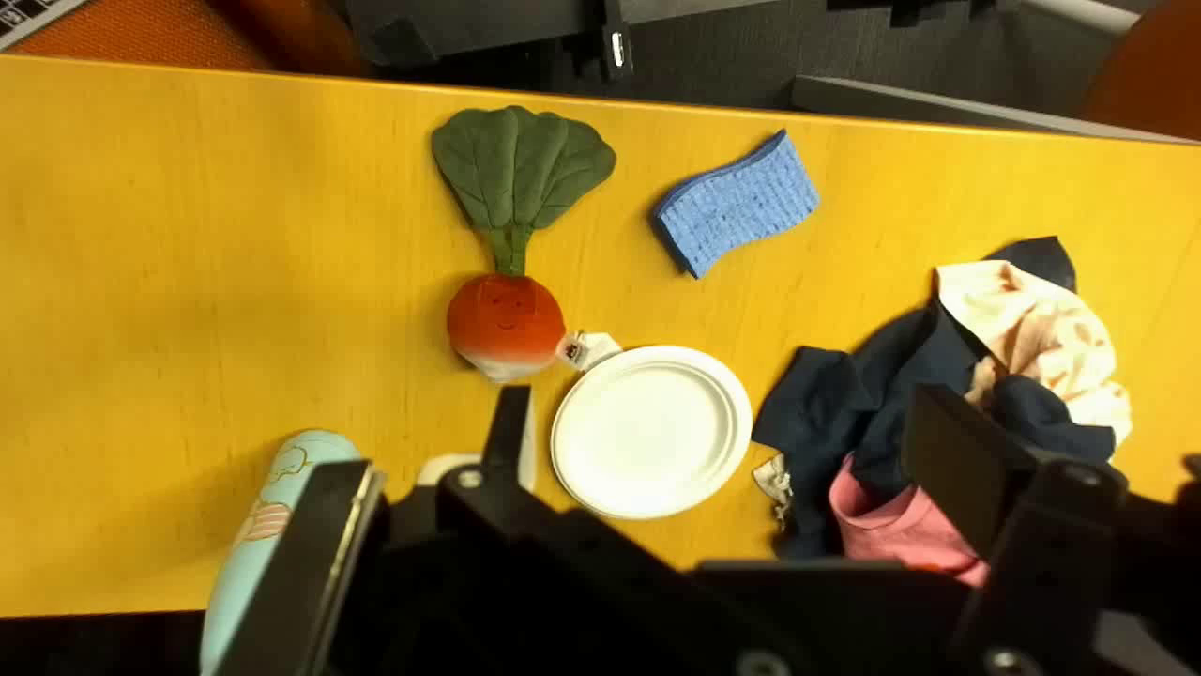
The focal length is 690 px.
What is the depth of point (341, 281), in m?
0.508
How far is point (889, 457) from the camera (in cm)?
57.7
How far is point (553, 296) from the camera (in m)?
0.534
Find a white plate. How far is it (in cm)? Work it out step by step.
Pixel: (652, 433)
Endpoints: (552, 419), (749, 442)
Size in pixels = sqrt((749 - 552)^2 + (442 - 419)^2) = 198 px
Real size: about 17.7 cm
Distance = focal length * real size / size in pixels = 690 * 17.7 / 198 = 61.7 cm
